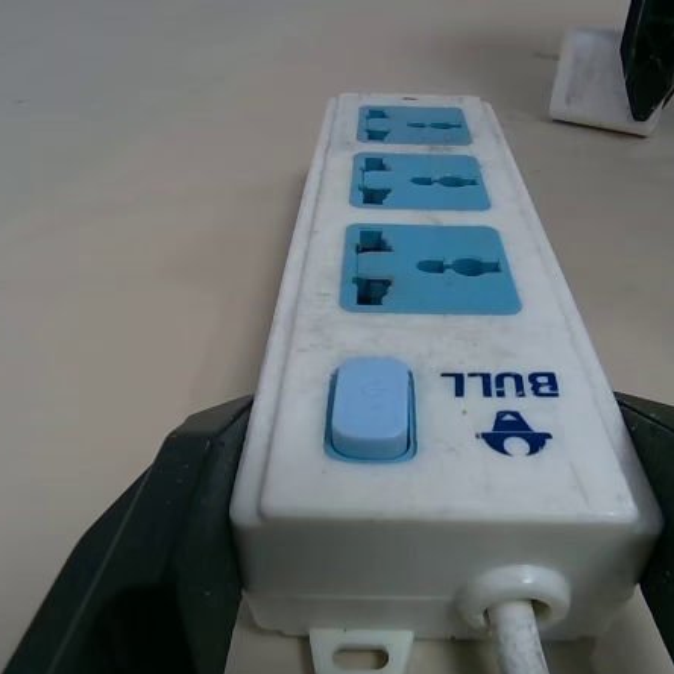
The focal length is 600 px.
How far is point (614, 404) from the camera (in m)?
0.090
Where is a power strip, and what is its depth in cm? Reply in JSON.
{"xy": [439, 471], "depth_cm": 8.0}
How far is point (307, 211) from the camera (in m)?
0.140
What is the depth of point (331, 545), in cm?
7.8
